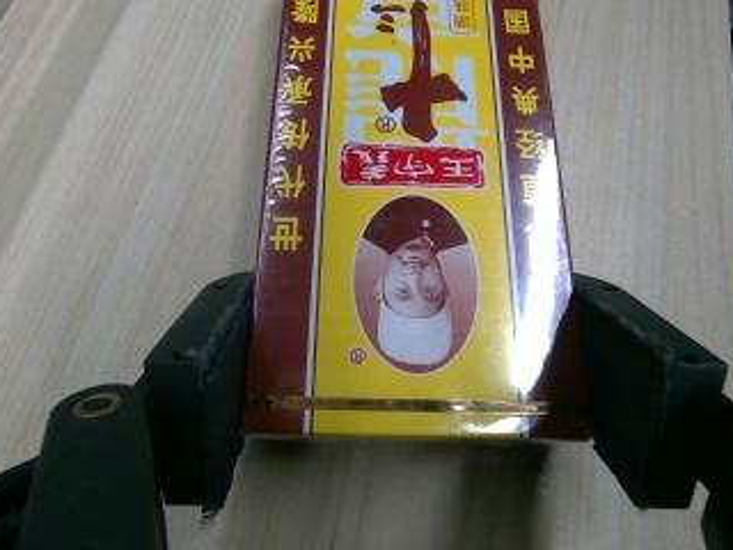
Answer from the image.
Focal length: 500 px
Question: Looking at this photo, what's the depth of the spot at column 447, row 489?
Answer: Estimated at 103 millimetres.

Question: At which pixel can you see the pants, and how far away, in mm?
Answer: I can't tell, because I don't see any pants.

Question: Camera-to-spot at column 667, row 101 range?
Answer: Roughly 140 millimetres from the viewpoint.

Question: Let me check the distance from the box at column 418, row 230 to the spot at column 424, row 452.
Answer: About 51 millimetres apart.

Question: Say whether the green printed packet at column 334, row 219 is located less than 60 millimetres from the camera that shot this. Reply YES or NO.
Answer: This photo doesn't show any green printed packet.

